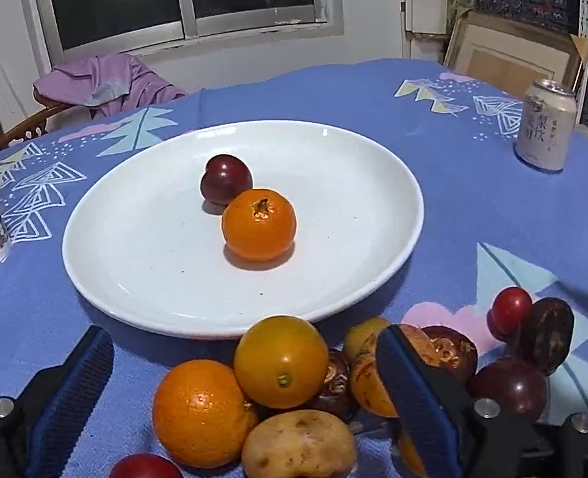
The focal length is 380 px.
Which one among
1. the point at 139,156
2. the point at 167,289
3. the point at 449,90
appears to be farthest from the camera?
the point at 449,90

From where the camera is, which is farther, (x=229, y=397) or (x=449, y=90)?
(x=449, y=90)

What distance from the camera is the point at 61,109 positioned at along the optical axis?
2.985ft

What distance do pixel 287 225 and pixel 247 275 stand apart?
4.0 cm

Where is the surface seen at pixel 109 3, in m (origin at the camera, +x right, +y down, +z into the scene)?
(-0.676, -0.910, 1.102)

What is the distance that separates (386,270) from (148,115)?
1.419 ft

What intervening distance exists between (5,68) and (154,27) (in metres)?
0.603

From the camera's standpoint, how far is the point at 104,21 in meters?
1.139

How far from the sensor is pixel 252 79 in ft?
4.356

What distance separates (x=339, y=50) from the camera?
1.365 meters

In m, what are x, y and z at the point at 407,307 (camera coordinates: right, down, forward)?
(0.069, 0.041, 0.217)

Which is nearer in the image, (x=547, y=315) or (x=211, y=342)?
(x=547, y=315)

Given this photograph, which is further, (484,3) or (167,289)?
(484,3)

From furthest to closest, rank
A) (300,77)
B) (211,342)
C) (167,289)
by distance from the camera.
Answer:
(300,77) → (167,289) → (211,342)

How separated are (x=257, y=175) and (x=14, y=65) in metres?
1.286

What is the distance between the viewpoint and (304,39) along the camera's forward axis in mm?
1305

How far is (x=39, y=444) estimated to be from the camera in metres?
0.055

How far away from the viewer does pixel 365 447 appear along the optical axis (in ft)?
0.503

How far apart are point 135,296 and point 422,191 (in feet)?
0.804

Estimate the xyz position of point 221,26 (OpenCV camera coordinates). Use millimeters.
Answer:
(-258, -826, 1274)

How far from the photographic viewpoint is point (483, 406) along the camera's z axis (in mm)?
72

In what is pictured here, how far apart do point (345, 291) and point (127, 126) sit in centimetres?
40.2

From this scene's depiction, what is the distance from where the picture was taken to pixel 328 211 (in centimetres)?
28.4
